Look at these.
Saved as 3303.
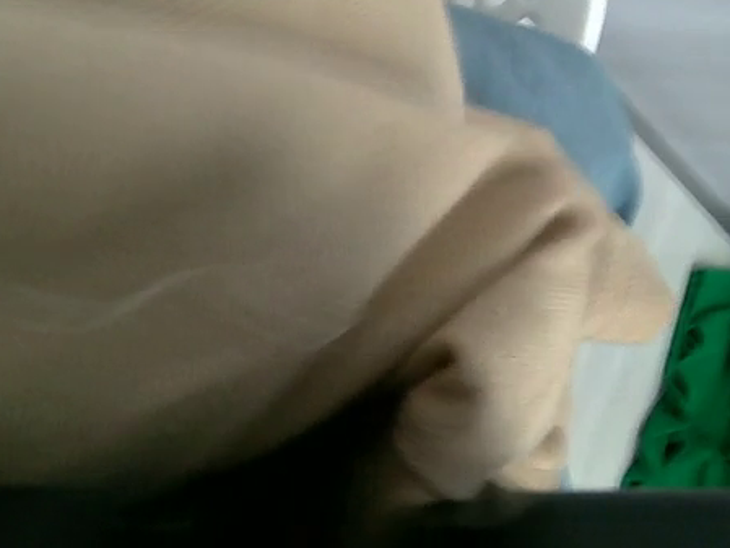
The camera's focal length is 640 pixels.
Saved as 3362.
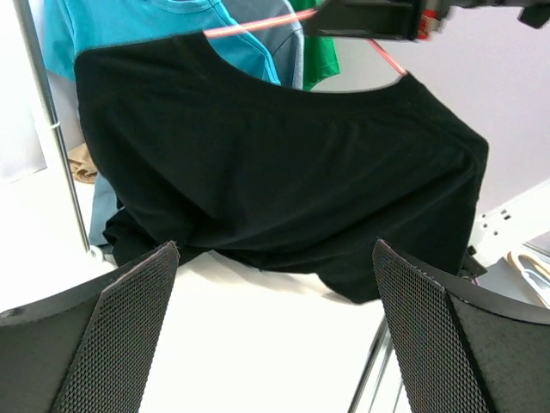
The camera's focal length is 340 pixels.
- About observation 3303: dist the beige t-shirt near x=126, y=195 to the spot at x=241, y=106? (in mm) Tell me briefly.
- My estimate is 15 mm.
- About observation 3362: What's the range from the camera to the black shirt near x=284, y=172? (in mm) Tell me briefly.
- 362 mm or so.
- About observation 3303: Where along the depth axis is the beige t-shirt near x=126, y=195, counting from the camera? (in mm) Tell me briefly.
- The beige t-shirt near x=126, y=195 sits about 61 mm away.
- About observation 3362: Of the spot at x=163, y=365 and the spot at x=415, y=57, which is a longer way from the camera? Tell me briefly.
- The spot at x=415, y=57, I'd say.
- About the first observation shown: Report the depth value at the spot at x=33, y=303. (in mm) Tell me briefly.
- 59 mm from the camera.
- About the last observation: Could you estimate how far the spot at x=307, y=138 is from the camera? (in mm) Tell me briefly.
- The camera is 329 mm from the spot at x=307, y=138.
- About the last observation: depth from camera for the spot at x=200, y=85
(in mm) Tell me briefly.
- I'd estimate 297 mm.
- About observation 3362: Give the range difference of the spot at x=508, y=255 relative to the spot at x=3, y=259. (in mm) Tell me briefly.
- The spot at x=508, y=255 is farther by 187 mm.
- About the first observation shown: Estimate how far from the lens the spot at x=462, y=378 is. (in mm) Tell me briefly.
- Its depth is about 71 mm.
